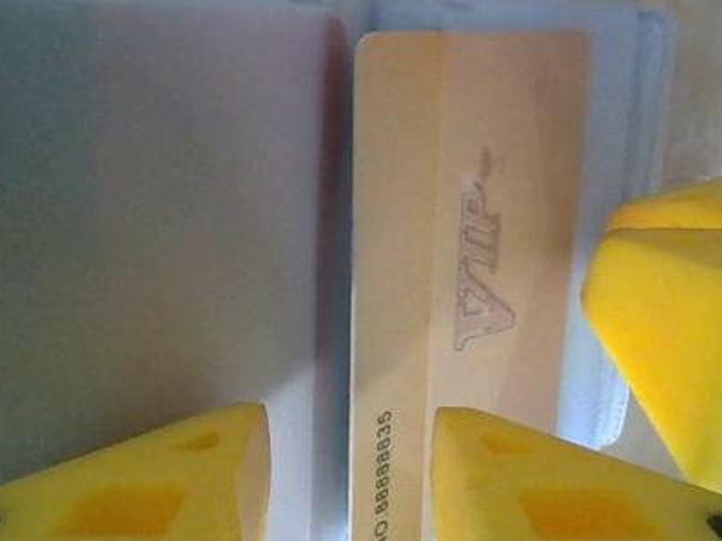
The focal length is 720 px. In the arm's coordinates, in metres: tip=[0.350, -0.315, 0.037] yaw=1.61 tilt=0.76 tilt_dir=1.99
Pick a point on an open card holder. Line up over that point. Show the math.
Open card holder: pixel (106, 195)
Going straight down, the gripper lands at: (300, 408)
Error right in the image ≈ -0.027 m
Error up in the image ≈ 0.035 m
Image right, in the arm's axes = (cos(yaw), sin(yaw)) = (cos(1.61), sin(1.61)) = (-0.039, 0.999)
Image up, in the arm's axes = (-sin(yaw), cos(yaw)) = (-0.999, -0.039)
Move = error right × image right + error up × image up = -0.027 × (-0.039, 0.999) + 0.035 × (-0.999, -0.039) = (-0.034, -0.028) m
Target = tip + move = (0.350, -0.315) + (-0.034, -0.028) = (0.316, -0.343) m
Distance to move = √((-0.034)² + (-0.028)²) = 0.044 m
Lined up before the move (within 0.02 m)? 0.044 ≥ 0.02, so no
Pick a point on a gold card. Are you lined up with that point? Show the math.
Gold card: pixel (476, 265)
Going straight down, the gripper lands at: (300, 408)
Error right in the image ≈ 0.032 m
Error up in the image ≈ 0.016 m
Image right, in the arm's axes = (cos(yaw), sin(yaw)) = (cos(1.61), sin(1.61)) = (-0.039, 0.999)
Image up, in the arm's axes = (-sin(yaw), cos(yaw)) = (-0.999, -0.039)
Move = error right × image right + error up × image up = 0.032 × (-0.039, 0.999) + 0.016 × (-0.999, -0.039) = (-0.017, 0.031) m
Target = tip + move = (0.350, -0.315) + (-0.017, 0.031) = (0.333, -0.284) m
Distance to move = √((-0.017)² + 0.031²) = 0.035 m
Lined up (within 0.02 m)? 0.035 ≥ 0.02, so no
